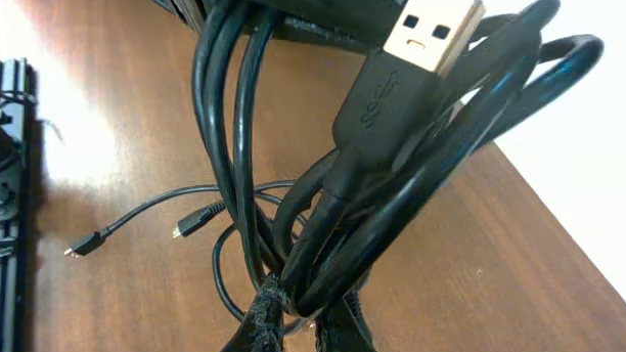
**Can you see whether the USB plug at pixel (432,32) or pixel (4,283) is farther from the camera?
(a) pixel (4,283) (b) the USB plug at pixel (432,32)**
(a)

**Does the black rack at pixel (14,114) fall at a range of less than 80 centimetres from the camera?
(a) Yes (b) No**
(a)

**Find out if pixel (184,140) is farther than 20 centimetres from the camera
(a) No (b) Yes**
(b)

